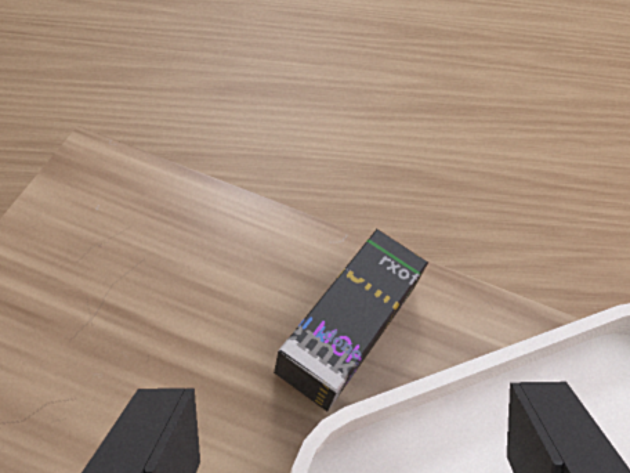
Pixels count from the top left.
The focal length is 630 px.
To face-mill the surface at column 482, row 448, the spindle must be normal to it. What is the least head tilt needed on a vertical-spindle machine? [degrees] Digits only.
0
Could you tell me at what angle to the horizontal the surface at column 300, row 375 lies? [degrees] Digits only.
89
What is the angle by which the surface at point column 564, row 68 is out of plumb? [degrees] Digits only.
90
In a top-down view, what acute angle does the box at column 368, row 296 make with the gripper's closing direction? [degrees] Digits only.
56
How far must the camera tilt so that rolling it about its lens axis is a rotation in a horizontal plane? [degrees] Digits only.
33
